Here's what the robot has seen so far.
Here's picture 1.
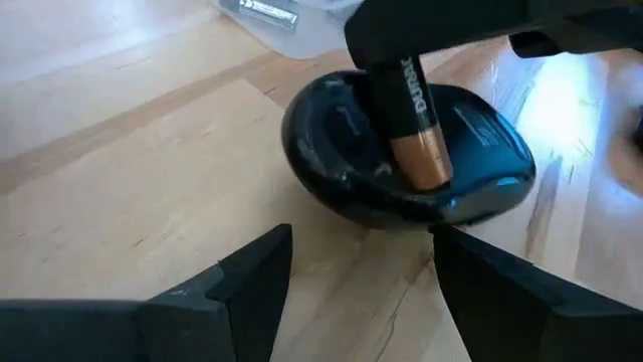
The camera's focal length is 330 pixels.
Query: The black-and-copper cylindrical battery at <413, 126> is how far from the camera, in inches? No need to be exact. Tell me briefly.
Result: Estimated at 4 inches.
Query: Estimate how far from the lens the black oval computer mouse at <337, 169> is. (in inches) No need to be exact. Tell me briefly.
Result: Estimated at 4 inches.
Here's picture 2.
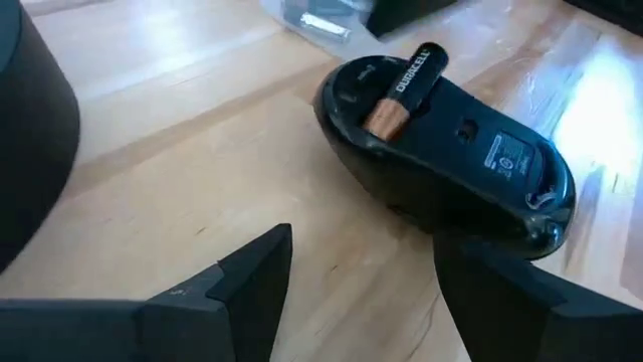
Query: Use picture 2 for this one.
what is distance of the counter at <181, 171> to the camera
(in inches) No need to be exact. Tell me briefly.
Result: Depth: 5 inches.
